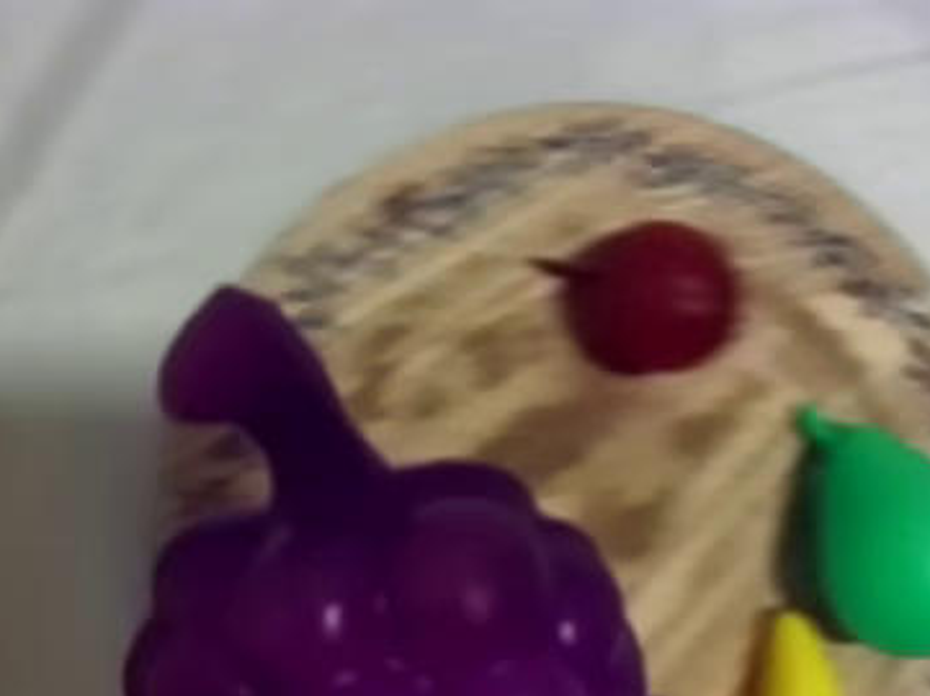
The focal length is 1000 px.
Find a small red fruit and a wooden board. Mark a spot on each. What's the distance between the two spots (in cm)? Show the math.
Small red fruit: pixel (655, 290), depth: about 31.6 cm
Wooden board: pixel (655, 454), depth: about 34.9 cm
Gap in the image plane: about 5.4 cm
Depth gap = 34.9 - 31.6 = 3.3 cm
Distance = sqrt(gap in the image plane^2 + depth gap^2) = sqrt(5.4^2 + 3.3^2) = 6.3 cm
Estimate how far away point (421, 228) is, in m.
0.34
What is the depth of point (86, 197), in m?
0.35
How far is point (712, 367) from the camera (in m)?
0.35
